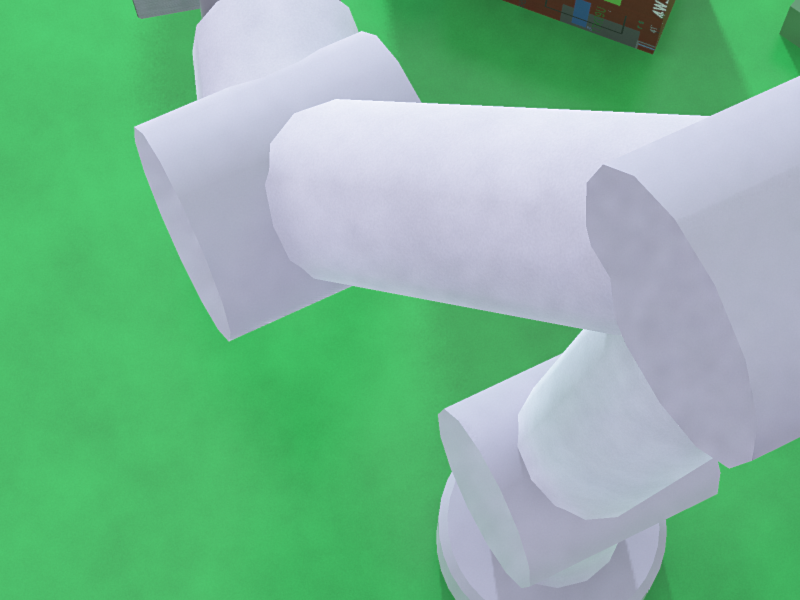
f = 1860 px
Input: Where along the depth axis is the spot at 242,174, counting from the camera?
Output: 61.5 cm
Input: The spot at 587,552 or the spot at 723,266, which one's closer?
Output: the spot at 723,266
Input: When you look at this picture and think about how far things are from the camera, which would you say is nearer, the spot at 323,234 or the spot at 620,550?
Output: the spot at 323,234
